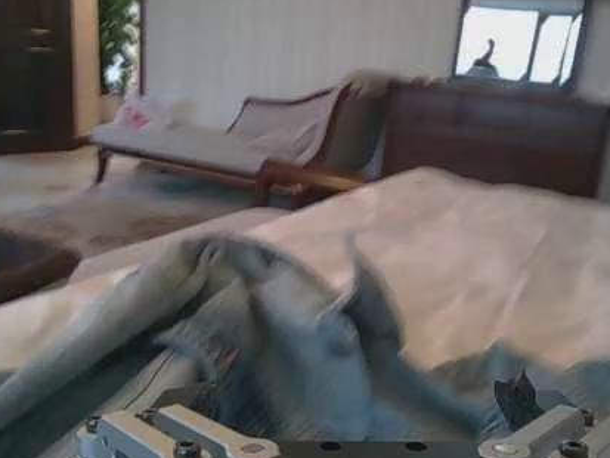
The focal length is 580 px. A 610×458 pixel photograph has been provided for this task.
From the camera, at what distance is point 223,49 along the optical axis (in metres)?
4.17

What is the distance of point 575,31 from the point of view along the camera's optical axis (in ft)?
10.24

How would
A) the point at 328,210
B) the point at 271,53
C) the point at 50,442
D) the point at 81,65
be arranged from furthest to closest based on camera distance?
the point at 81,65
the point at 271,53
the point at 328,210
the point at 50,442

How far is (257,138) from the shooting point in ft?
11.65

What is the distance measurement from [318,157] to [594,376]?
9.203 feet

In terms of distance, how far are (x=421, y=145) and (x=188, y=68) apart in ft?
6.65

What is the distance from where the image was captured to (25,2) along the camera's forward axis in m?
4.50

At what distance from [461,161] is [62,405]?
293.6 centimetres

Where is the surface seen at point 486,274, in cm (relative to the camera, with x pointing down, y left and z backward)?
(6.5, -26.3, -82.2)

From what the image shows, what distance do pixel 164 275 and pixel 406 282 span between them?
0.41 m

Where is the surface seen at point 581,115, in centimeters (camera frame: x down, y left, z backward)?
(-55.3, -135.1, -278.0)

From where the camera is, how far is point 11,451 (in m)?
0.33

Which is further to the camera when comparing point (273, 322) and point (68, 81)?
point (68, 81)

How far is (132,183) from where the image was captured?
4.03 m

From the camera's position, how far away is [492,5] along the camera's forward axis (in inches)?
129.64

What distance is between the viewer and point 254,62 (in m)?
4.08

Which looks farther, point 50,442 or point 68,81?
point 68,81

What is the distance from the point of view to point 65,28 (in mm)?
4792

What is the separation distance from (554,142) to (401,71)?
1150 millimetres

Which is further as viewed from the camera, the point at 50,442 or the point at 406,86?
the point at 406,86

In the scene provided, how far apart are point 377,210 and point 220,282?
73.1 cm

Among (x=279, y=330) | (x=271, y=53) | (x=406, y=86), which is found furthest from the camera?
(x=271, y=53)

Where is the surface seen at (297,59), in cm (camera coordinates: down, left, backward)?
(-113.1, 4.5, -393.3)
